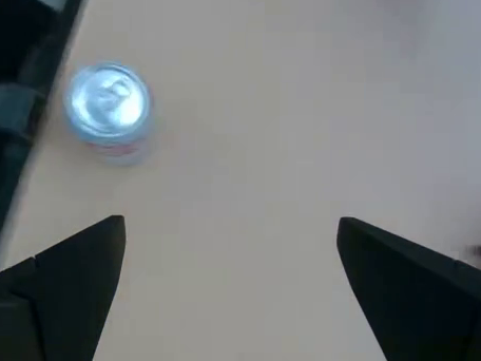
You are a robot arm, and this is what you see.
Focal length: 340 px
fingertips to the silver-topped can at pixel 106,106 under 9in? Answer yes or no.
yes
